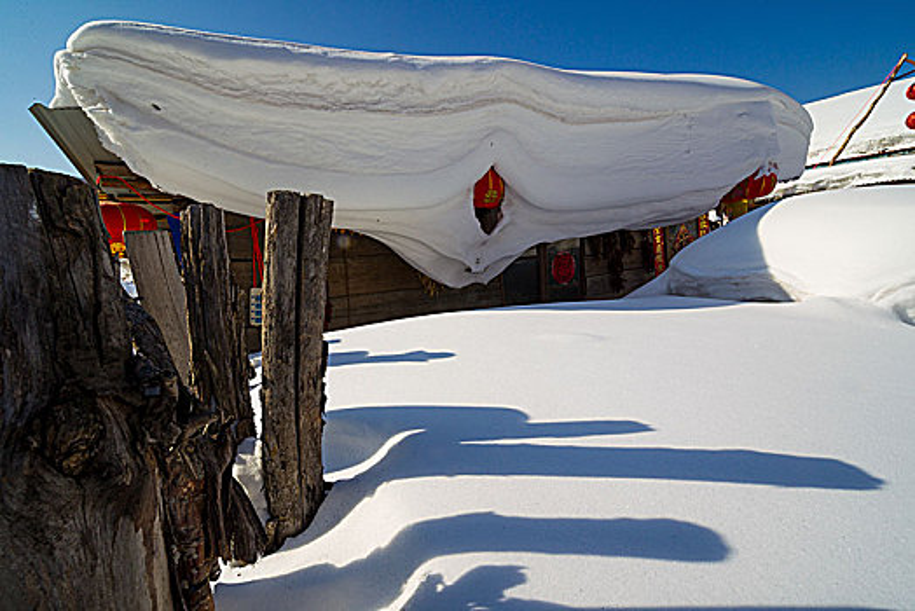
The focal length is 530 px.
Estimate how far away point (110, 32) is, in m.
3.30
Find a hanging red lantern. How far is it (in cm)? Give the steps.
Pixel: (124, 222)
Edge pixels: (105, 227), (154, 217)
Size in pixels = √((154 − 105)² + (227 − 217)²) = 50 px
Actual size ≈ 41.6 cm
Distance from the camera = focal length × actual size ÷ size in pixels = 530 × 41.6 ÷ 50 = 441.0 cm
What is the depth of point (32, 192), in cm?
132.9
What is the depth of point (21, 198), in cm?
132.1
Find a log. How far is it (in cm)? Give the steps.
Pixel: (294, 360)
Edge pixels: (276, 549), (297, 196)
Size in pixels = √((297 − 276)² + (549 − 196)²) = 354 px
Actual size ≈ 124.2 cm
Distance from the camera = focal length × actual size ÷ size in pixels = 530 × 124.2 ÷ 354 = 185.9 cm
